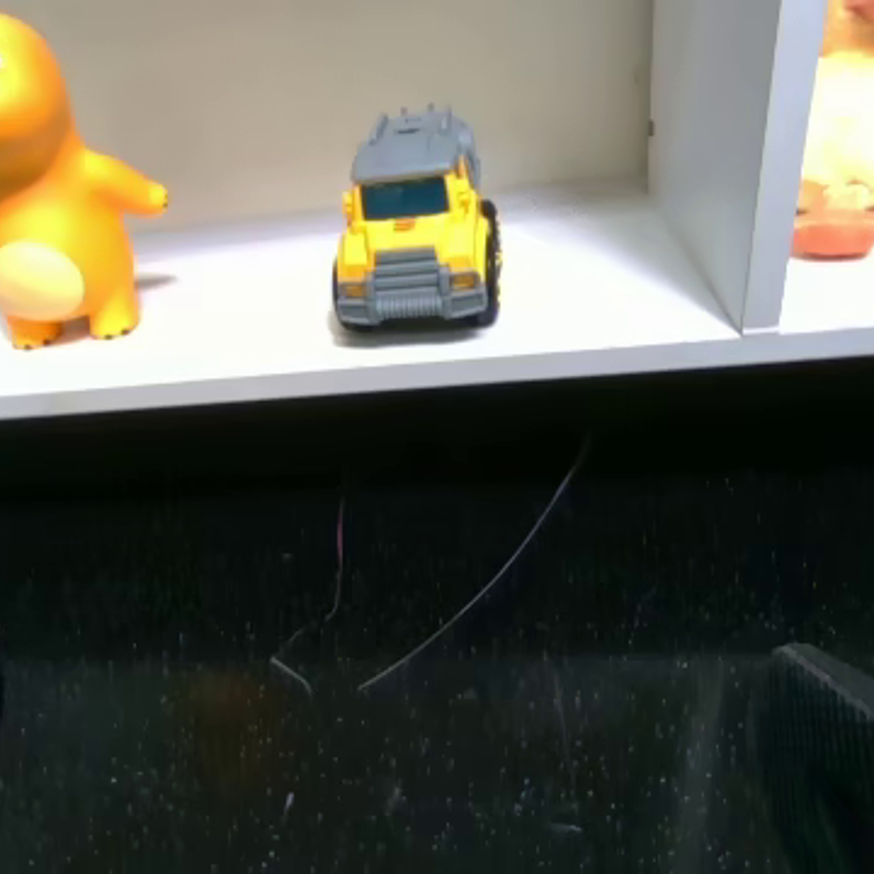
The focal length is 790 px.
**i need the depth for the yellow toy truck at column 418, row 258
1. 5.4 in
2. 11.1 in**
2.

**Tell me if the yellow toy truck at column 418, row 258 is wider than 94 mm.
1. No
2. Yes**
1.

